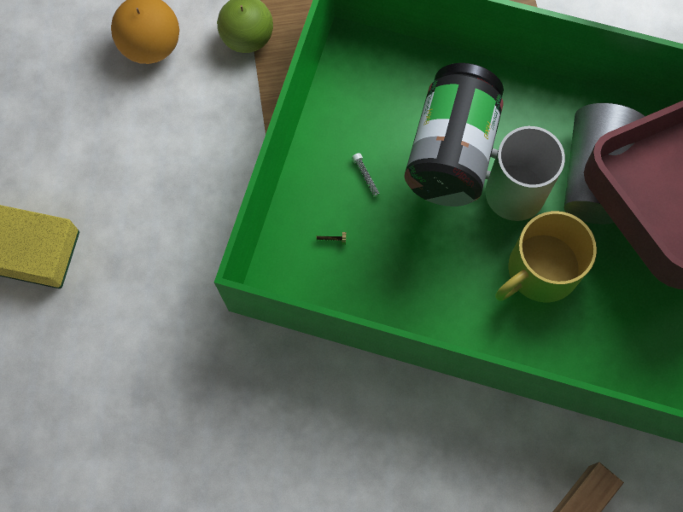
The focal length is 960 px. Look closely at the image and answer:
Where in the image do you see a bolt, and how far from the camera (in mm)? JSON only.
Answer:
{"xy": [364, 173], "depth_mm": 1123}

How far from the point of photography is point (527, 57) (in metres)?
1.154

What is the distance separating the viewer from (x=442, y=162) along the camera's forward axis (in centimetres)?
95.3

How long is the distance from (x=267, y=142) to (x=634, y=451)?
1.690ft

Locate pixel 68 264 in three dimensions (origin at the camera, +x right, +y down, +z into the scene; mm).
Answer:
(-313, 10, 1106)

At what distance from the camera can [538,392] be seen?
101.5 cm

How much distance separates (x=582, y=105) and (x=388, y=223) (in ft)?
0.911

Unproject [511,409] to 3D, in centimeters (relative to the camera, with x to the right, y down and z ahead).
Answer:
(18.6, 16.8, 105.4)

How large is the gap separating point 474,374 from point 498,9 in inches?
16.01

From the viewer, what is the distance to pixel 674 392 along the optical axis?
1052mm

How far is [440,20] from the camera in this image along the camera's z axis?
1.132 m

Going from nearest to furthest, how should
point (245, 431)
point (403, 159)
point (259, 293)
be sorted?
point (259, 293) < point (245, 431) < point (403, 159)

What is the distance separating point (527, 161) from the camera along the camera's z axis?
1113mm

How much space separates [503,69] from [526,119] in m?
0.070

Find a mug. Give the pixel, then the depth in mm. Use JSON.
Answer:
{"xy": [526, 165], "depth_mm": 1124}

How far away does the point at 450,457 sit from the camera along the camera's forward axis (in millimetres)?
1039

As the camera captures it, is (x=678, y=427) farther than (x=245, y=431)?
No

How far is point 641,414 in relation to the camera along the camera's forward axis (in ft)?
3.171

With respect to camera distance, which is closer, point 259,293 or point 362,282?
point 259,293
